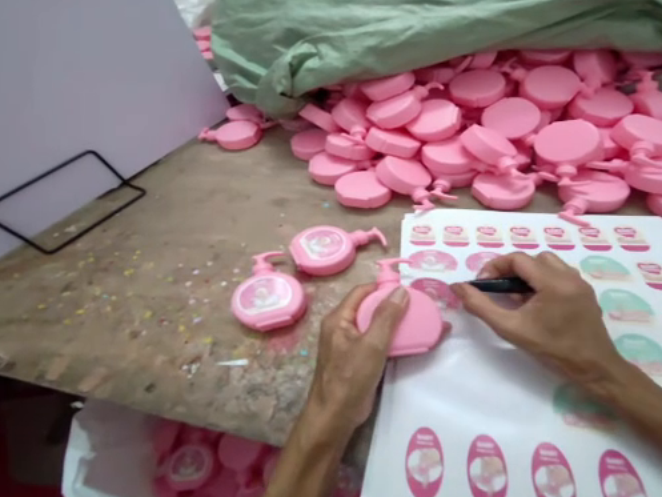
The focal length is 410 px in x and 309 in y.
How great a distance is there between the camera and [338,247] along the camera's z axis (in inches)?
16.82

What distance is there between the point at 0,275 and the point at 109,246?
126 millimetres

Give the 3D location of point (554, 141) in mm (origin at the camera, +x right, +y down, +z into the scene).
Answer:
(247, -155, 421)

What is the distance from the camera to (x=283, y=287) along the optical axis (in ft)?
1.34

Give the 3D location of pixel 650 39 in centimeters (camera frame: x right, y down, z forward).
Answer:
(32.9, -28.4, 36.1)

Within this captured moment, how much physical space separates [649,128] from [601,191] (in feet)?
0.33

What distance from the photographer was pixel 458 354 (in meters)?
0.36

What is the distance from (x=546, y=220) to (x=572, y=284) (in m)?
0.16

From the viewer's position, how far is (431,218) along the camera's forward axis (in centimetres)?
44.7

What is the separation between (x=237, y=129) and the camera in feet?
1.98

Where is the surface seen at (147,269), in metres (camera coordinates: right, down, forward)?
(-0.202, 0.025, 0.488)

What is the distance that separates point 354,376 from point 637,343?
0.22m

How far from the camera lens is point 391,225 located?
0.47 metres

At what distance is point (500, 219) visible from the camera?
1.420 ft

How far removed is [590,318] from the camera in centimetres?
28.9

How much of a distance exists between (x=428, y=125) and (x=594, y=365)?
0.34 meters

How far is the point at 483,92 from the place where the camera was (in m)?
0.45

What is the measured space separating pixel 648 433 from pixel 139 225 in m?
0.54
